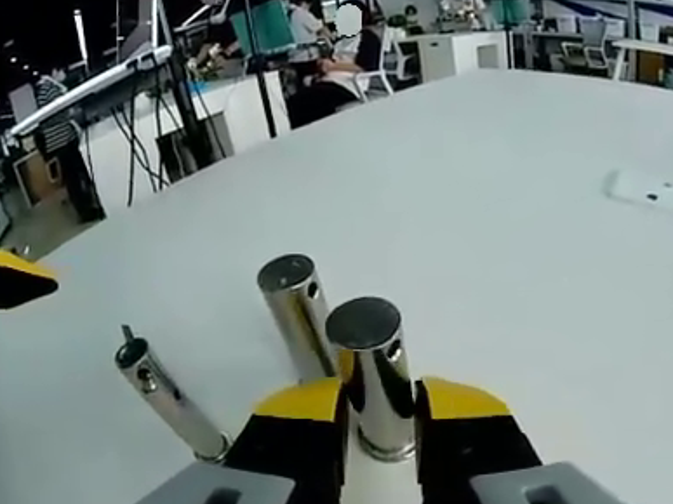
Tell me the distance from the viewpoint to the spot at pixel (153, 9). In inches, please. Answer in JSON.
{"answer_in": 15.4}

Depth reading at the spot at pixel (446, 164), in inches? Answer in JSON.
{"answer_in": 12.9}

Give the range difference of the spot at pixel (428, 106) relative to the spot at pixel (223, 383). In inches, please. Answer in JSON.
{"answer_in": 14.5}

